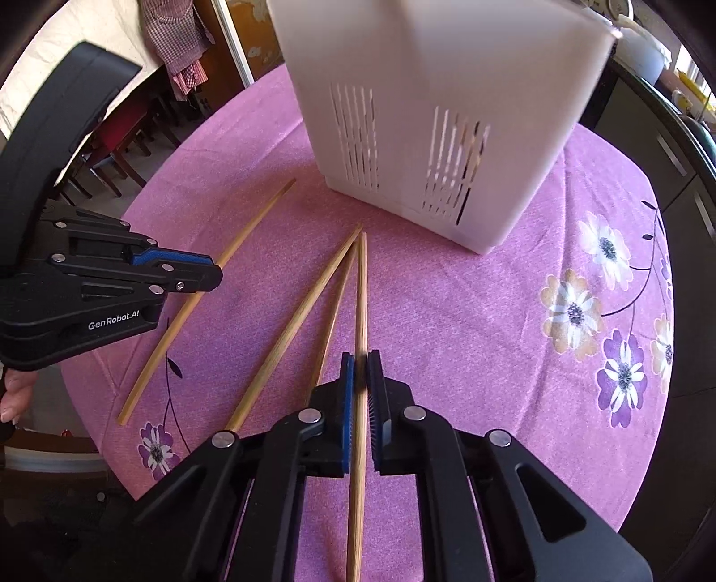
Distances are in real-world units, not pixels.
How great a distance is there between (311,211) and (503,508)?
200mm

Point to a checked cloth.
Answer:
[179, 45]

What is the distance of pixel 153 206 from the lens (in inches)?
8.89

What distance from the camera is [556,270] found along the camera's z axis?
0.525ft

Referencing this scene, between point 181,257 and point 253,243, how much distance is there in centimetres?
6.0

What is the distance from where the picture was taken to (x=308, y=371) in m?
0.155

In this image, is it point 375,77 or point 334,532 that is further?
point 334,532

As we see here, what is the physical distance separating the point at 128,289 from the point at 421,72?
14.3 centimetres

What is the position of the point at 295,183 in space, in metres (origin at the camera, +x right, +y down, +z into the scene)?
(-0.049, -0.090, 0.207)

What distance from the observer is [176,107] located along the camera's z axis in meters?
1.482

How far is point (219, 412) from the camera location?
15.0cm

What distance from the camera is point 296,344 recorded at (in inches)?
6.36

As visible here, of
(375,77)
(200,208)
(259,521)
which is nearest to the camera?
(259,521)

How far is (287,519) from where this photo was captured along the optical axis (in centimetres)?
4.0

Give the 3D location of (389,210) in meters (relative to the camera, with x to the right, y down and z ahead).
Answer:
(0.023, -0.059, 0.183)

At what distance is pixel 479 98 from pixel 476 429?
0.529ft

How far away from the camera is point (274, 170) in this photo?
0.216 m

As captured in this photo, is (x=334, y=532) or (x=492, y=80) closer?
(x=492, y=80)
